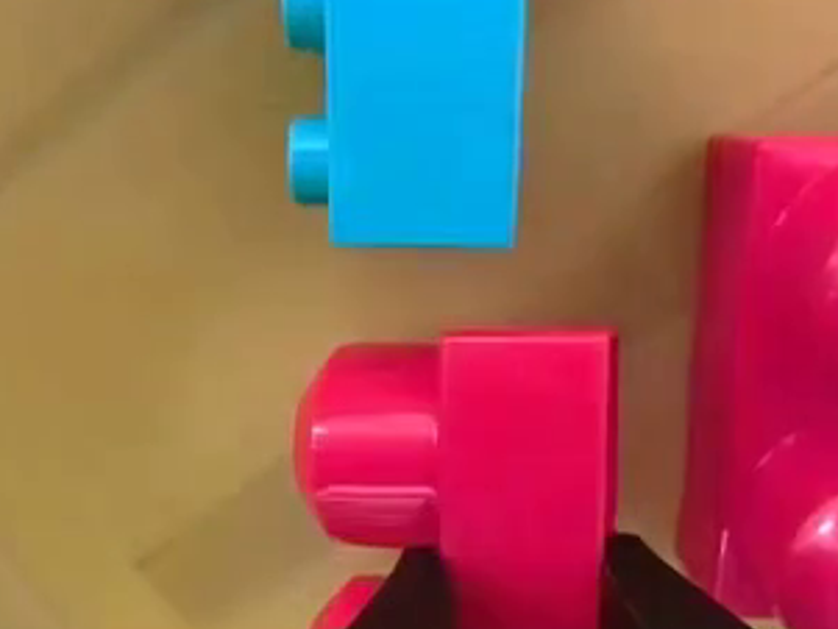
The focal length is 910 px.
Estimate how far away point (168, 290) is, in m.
0.128
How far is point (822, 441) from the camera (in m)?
0.100
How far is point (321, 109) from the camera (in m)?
0.120
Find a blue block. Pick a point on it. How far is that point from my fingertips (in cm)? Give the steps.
Where the fingertips would meet: at (509, 582), depth ≈ 11.0 cm
Blue block: at (407, 1), depth ≈ 8.4 cm
Forward = object depth - fingertip depth = 8.4 - 11.0 = -2.6 cm
Right of the fingertips ≈ -1.2 cm
Down from the fingertips ≈ -5.9 cm
Straight-line distance = √(forward² + right² + down²) = √((-2.6)² + (-1.2)² + (-5.9)²) = 6.6 cm
